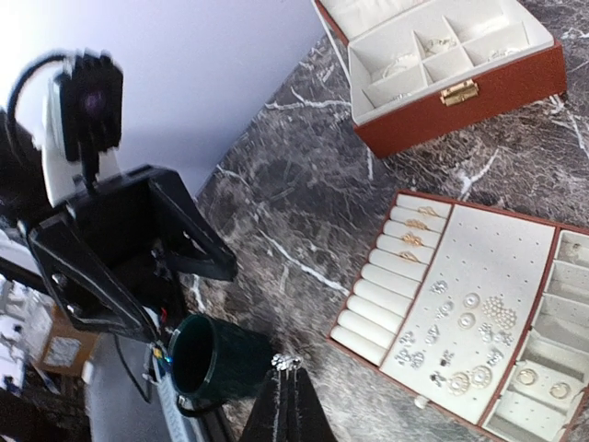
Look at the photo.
Question: What's the range from the camera to pixel (x=230, y=170)?
Answer: 59.3 centimeters

Question: how far is it pixel (x=230, y=170) to pixel (x=164, y=418)
Answer: 45.3 centimeters

Question: Depth comparison between pixel (x=164, y=418) and pixel (x=438, y=424): which is farther?
Answer: pixel (x=164, y=418)

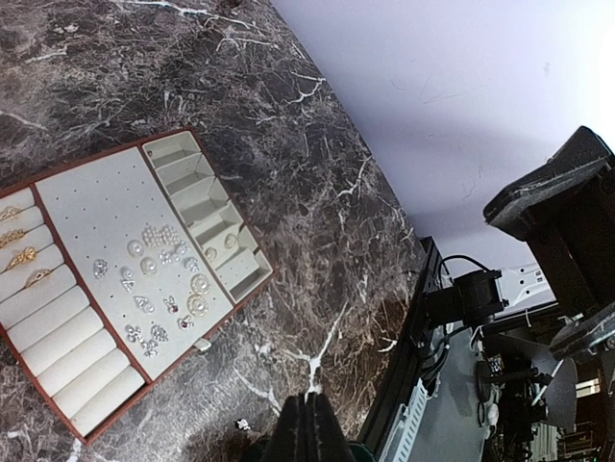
Question: What's the range from the camera to pixel (x=301, y=109)?
Answer: 47.9 centimeters

Question: how far is it pixel (x=301, y=109) to pixel (x=421, y=239)
Answer: 41.6 centimeters

Question: Depth comparison between pixel (x=129, y=295) and pixel (x=289, y=342): which is farther?
Answer: pixel (x=289, y=342)

